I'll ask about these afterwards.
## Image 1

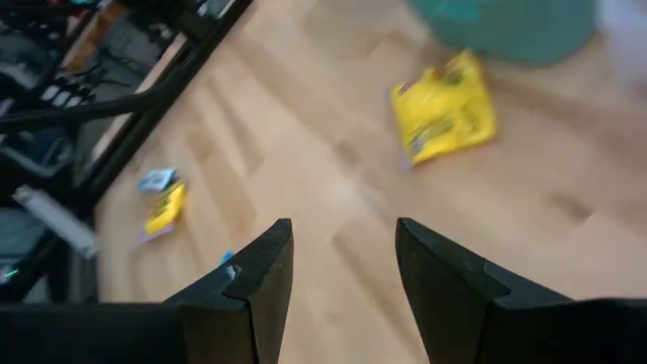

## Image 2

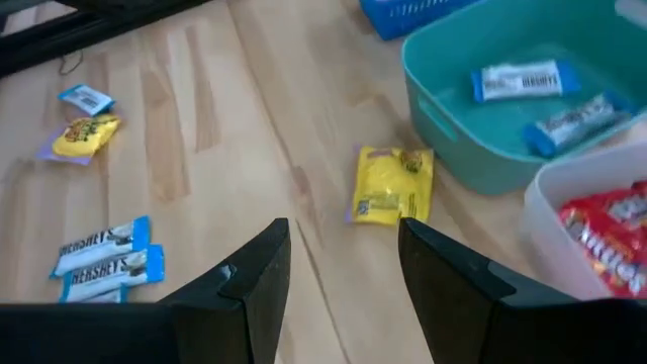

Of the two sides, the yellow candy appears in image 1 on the right.
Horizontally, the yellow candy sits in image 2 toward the left.
